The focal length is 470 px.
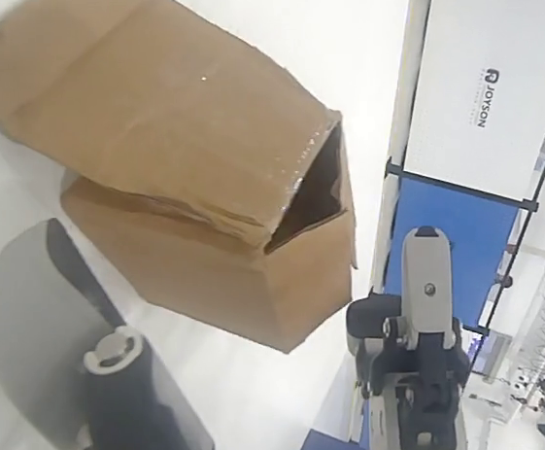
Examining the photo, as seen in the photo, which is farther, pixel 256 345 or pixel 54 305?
pixel 256 345

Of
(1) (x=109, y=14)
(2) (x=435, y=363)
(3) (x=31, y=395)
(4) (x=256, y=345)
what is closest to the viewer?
(3) (x=31, y=395)

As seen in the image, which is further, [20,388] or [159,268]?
[159,268]

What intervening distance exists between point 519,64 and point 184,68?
319.1 centimetres

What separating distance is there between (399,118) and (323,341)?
2.987m

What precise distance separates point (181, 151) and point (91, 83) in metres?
0.035

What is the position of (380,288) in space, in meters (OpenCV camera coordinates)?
(0.985, 0.586, 4.232)

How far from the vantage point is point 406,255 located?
0.668 ft

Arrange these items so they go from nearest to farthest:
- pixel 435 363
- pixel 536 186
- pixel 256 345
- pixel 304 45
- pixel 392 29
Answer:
pixel 435 363 < pixel 304 45 < pixel 256 345 < pixel 392 29 < pixel 536 186

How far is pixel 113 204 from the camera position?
0.167 meters

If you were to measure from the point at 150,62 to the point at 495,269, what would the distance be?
3.870 m

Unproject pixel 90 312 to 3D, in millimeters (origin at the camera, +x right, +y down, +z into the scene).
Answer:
(-35, 17, 99)

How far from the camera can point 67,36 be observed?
155 mm

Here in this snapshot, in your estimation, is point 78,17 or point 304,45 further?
point 304,45

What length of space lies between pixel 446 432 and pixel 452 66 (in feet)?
10.554

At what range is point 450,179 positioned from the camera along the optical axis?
3372 millimetres

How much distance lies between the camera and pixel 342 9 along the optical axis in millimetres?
368

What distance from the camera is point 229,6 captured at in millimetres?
241

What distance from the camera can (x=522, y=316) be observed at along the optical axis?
511.8 cm

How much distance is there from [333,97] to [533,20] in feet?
9.448

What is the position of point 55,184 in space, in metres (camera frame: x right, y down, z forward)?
(-0.075, -0.014, 0.182)

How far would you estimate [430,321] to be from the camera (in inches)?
7.76

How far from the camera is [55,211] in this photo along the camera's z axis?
0.610 feet
